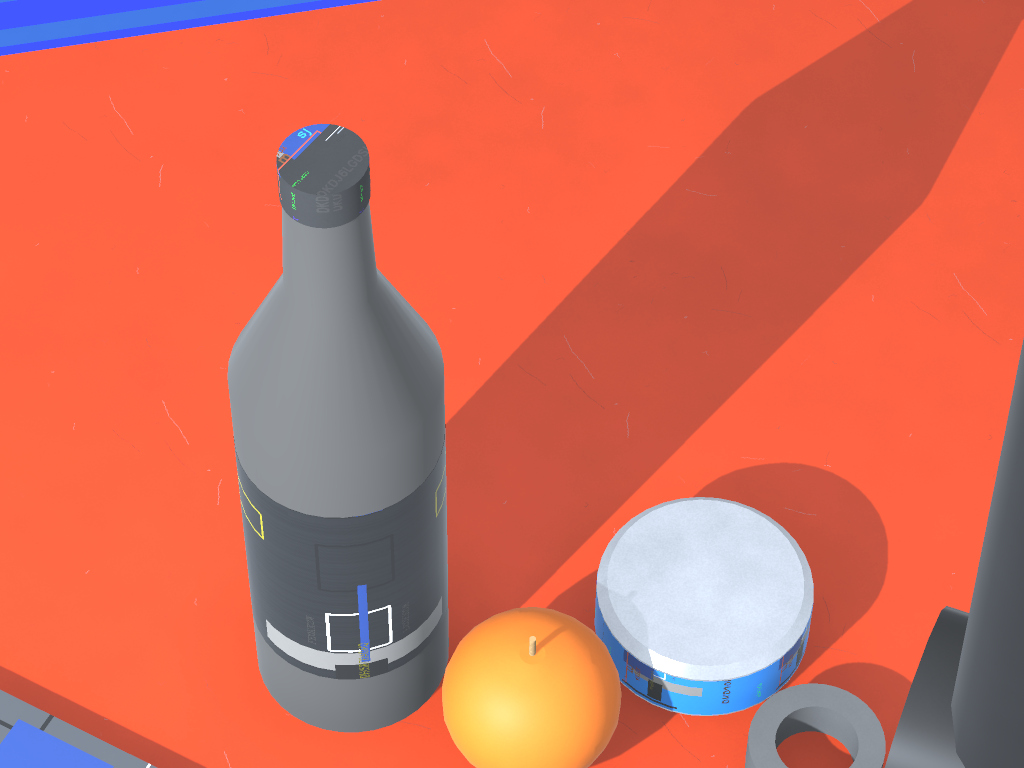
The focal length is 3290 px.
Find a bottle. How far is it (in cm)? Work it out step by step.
Pixel: (341, 459)
Endpoints: (233, 431), (444, 424)
Apparent span = √((444 - 233)² + (431 - 424)²) = 211 px
True span ≈ 7.4 cm
Distance = focal length · true span / apparent span = 3290 · 7.4 / 211 = 115.4 cm
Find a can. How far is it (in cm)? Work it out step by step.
Pixel: (704, 605)
Endpoints: (698, 715), (709, 498)
Apparent span = √((709 - 698)² + (715 - 498)²) = 217 px
True span ≈ 8.7 cm
Distance = focal length · true span / apparent span = 3290 · 8.7 / 217 = 131.9 cm
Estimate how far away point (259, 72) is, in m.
1.482
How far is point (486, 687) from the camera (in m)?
1.226
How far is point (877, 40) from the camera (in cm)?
149.6
